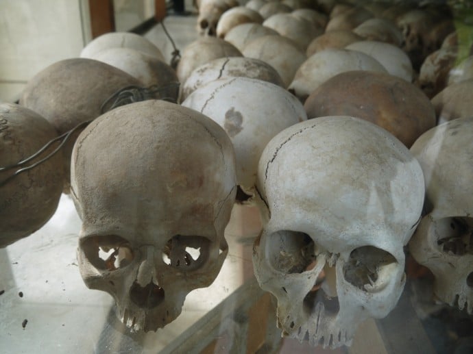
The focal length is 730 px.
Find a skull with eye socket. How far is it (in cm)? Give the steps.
Location: (151, 207)
Opposite edges: (145, 330), (158, 102)
Apparent span = √((158 − 145)² + (330 − 102)²) = 228 px
Actual span ≈ 17.5 cm
Distance = focal length × actual span ÷ apparent span = 730 × 17.5 ÷ 228 = 56.0 cm
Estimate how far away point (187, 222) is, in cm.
55.2
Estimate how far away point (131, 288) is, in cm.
56.9
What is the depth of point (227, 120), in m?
0.662
